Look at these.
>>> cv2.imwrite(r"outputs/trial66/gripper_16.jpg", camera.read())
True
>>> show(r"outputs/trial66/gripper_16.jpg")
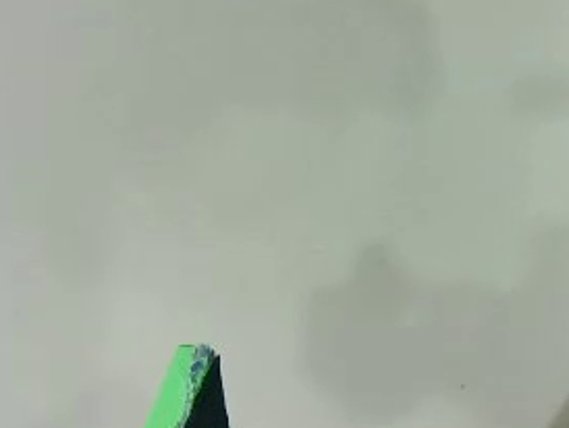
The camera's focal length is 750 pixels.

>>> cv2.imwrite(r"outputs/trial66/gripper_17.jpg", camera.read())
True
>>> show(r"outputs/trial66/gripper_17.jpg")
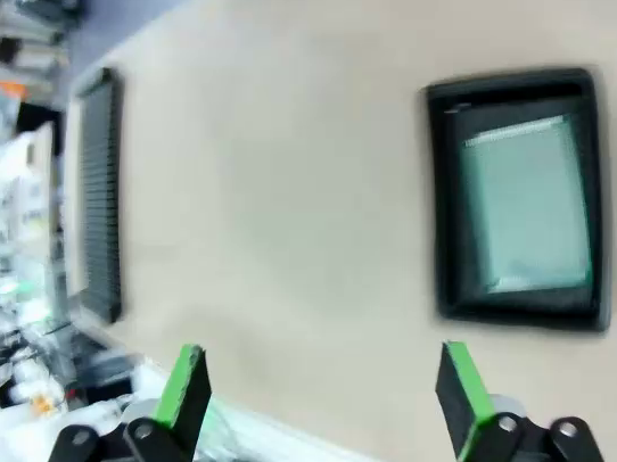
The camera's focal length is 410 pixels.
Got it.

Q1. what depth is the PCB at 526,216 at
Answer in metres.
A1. Roughly 0.276 m from the viewpoint.

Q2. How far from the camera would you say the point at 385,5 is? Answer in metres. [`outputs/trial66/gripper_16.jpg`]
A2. The point at 385,5 sits about 0.259 m away.

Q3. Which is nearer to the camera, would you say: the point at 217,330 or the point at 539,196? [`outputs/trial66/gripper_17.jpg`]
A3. The point at 539,196 is closer.

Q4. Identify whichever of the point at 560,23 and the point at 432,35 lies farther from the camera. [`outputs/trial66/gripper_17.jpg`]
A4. The more distant is the point at 432,35.

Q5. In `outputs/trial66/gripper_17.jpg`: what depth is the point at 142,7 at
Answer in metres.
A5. Maybe 2.415 m.

